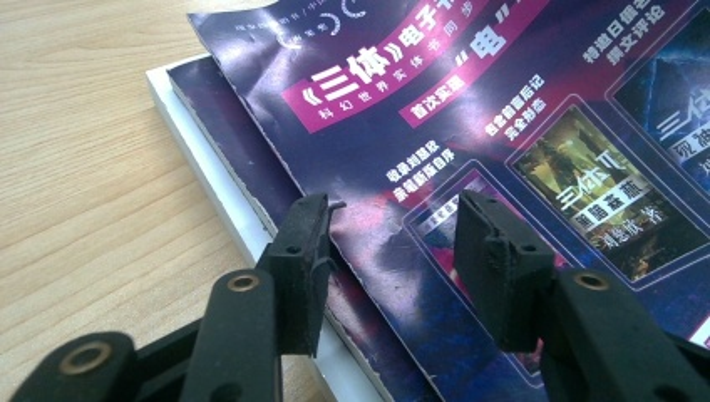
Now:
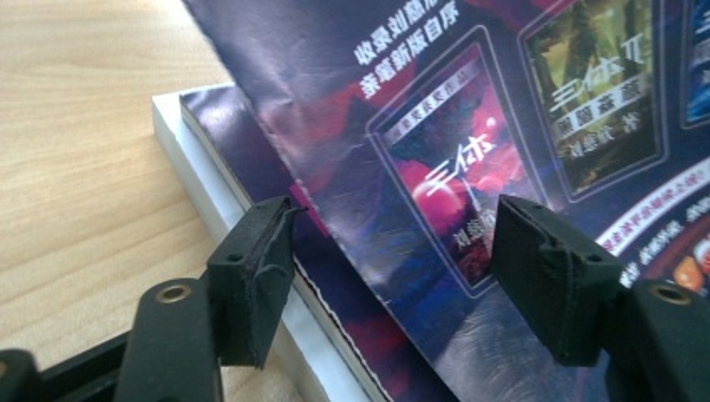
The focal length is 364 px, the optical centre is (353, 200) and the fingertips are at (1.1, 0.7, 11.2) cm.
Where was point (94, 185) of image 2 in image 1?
[102, 157]
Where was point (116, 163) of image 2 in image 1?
[121, 136]
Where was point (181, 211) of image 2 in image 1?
[181, 176]
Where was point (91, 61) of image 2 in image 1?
[96, 43]
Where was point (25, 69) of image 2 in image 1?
[39, 57]
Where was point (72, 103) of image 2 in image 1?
[81, 84]
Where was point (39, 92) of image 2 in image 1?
[52, 77]
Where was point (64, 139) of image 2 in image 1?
[75, 118]
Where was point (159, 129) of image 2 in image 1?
[157, 103]
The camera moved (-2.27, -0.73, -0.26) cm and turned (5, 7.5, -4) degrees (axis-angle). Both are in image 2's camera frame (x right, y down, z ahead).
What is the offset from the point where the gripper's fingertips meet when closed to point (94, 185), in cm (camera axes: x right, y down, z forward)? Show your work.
Same point in image 1: (102, 157)
Lens distortion: small
Without the rotation = (102, 157) rotated by (-5, -7.5, 4) degrees = (30, 165)
Parallax in x = 30 - 94 = -64 px
Pixels from centre = 30 - 353 = -323 px
Depth = (focal length × move right - pixels from centre × move ahead) / parallax = (364 × (-2.27) - (-323) × (-0.26)) / (-64) = (-826.28 - 83.98) / (-64) = -910.26 / (-64) = 14.2 cm
Right of the camera = (x - centre x) × depth / focal length = (94 - 353) × 14.2 / 364 = -10.1 cm
Down from the camera = (y - centre y) × depth / focal length = (185 - 200) × 14.2 / 364 = -0.6 cm
From the fingertips = (right, down, depth) - fingertips = (-10.1, -0.6, 14.2) - (1.1, 0.7, 11.2) = (-11.2, -1.3, 3.0) cm
Is that point where the fingertips would close? no
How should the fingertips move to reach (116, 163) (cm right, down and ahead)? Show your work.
Same point in image 1: (121, 136)
Lens distortion: small
Without the rotation = (121, 136) rotated by (-5, -7.5, 4) degrees = (56, 145)
Parallax in x = 56 - 116 = -60 px
Pixels from centre = 56 - 353 = -297 px
Depth = (focal length × move right - pixels from centre × move ahead) / parallax = (364 × (-2.27) - (-297) × (-0.26)) / (-60) = (-826.28 - 77.22) / (-60) = -903.5 / (-60) = 15.1 cm
Right of the camera ≈ -10.0 cm
Down from the camera ≈ -1.5 cm
From the fingertips = (right, down, depth) - fingertips = (-10.0, -1.5, 15.1) - (1.1, 0.7, 11.2) = (-11.1, -2.2, 3.9) cm
Is that point where the fingertips would close? no
